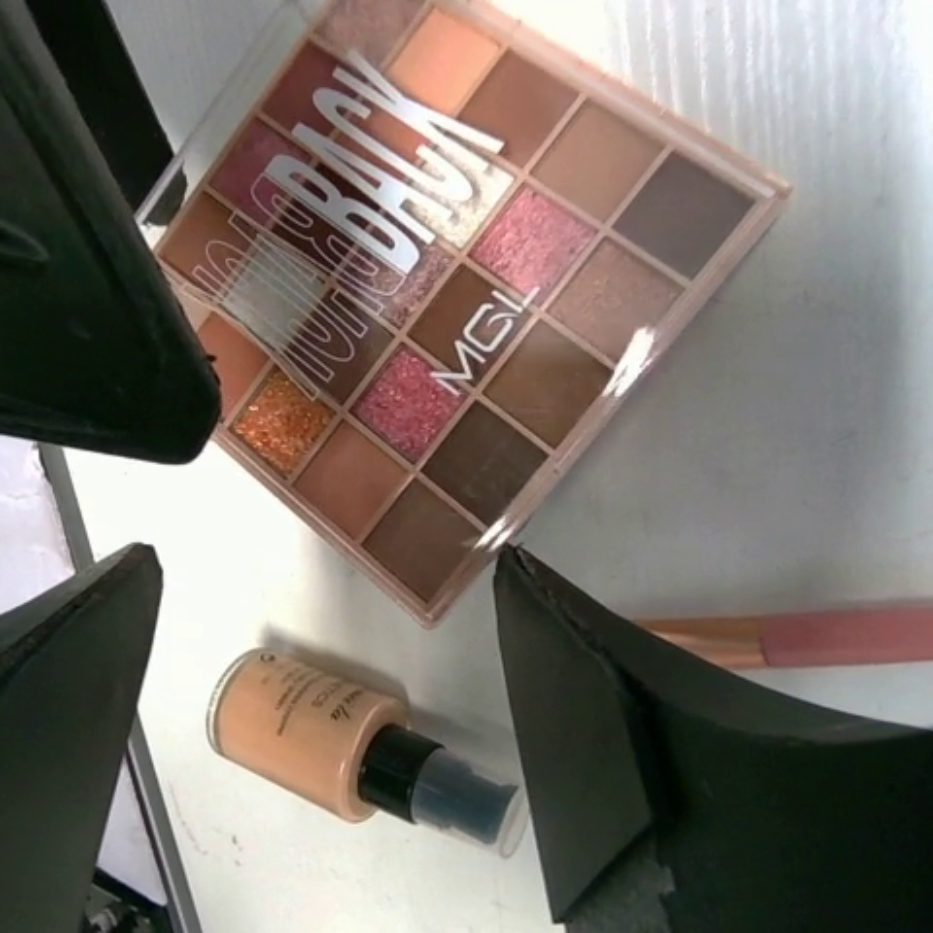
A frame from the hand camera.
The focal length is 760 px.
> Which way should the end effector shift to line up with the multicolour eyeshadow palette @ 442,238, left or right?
right
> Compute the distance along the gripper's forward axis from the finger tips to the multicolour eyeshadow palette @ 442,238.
4.9 cm
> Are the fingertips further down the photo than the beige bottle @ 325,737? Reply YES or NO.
NO
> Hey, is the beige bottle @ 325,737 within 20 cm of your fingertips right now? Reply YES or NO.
YES
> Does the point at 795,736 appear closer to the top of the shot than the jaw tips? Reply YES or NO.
NO
